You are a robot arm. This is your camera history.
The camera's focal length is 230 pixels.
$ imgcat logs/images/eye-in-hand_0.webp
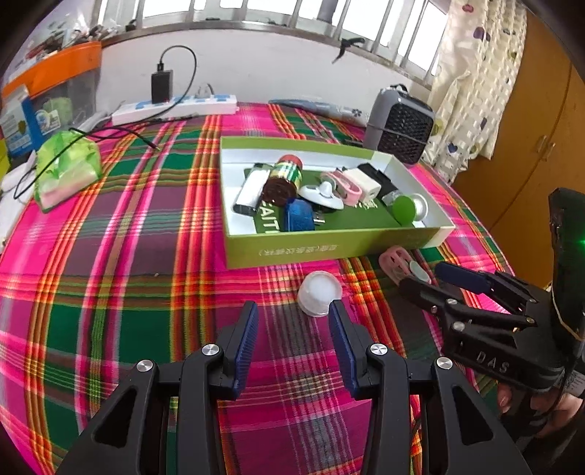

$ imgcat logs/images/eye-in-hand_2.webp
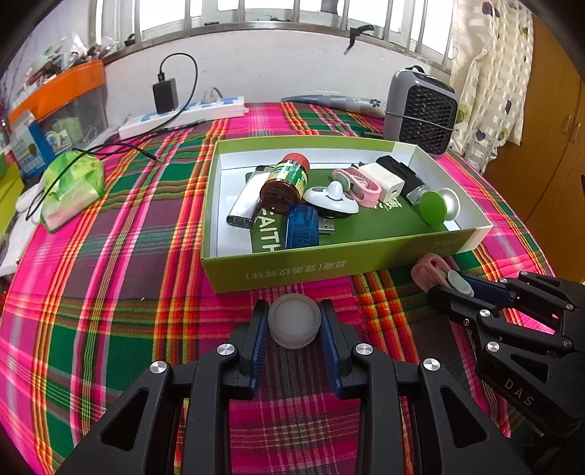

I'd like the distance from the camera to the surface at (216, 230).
16.0 cm
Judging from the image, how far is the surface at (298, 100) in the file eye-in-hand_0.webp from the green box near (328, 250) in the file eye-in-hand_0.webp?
44.7 cm
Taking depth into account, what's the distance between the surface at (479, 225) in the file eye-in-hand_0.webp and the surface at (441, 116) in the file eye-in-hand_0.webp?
42.9 cm
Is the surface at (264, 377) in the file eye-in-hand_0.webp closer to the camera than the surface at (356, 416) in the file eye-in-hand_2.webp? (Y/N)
N
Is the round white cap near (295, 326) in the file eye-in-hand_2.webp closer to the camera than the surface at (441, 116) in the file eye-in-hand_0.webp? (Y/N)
Y
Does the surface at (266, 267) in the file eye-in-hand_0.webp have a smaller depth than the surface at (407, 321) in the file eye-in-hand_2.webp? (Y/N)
N
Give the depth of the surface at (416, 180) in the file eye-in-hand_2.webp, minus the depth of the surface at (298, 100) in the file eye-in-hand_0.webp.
-24.9 cm
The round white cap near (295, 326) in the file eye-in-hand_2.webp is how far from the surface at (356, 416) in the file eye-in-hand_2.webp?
6.2 cm
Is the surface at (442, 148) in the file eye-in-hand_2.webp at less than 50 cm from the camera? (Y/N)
Y
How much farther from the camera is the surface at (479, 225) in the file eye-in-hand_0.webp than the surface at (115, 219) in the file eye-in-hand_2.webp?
14.2 cm
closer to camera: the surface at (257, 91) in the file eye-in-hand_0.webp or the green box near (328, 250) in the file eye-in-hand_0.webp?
the green box near (328, 250) in the file eye-in-hand_0.webp
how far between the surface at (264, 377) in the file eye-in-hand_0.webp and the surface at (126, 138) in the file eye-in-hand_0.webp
37.6 cm
